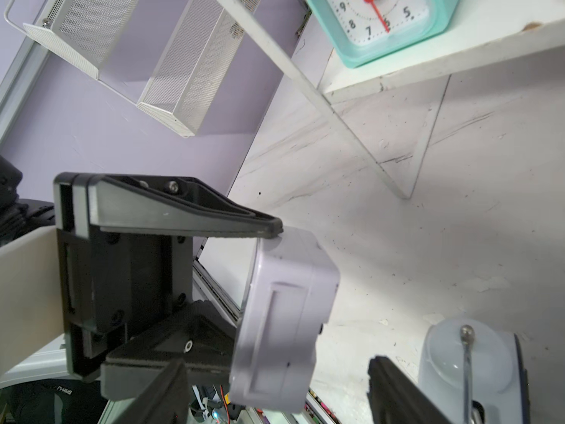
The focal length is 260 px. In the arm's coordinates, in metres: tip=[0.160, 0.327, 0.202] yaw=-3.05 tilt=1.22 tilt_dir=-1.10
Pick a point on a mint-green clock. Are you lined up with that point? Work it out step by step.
Mint-green clock: at (368, 27)
Spot straight below the gripper: (278, 372)
Error right in the picture: about 0.069 m
Error up in the picture: about 0.156 m
Picture right, in the arm's axes = (cos(yaw), sin(yaw)) = (cos(-3.05), sin(-3.05)) = (-0.996, -0.091)
Picture up, in the arm's axes = (-sin(yaw), cos(yaw)) = (0.091, -0.996)
Move = error right * picture right + error up * picture up = 0.069 * (-0.996, -0.091) + 0.156 * (0.091, -0.996) = (-0.055, -0.162) m
Target = tip + move = (0.160, 0.327) + (-0.055, -0.162) = (0.105, 0.165) m
Length of the move = sqrt((-0.055)^2 + (-0.162)^2) = 0.171 m
Lined up (within 0.02 m)? 0.171 >= 0.02, so no
